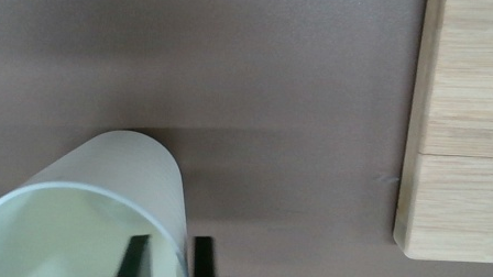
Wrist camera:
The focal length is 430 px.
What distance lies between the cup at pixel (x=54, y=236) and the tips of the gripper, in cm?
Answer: 5.6 cm, roughly.
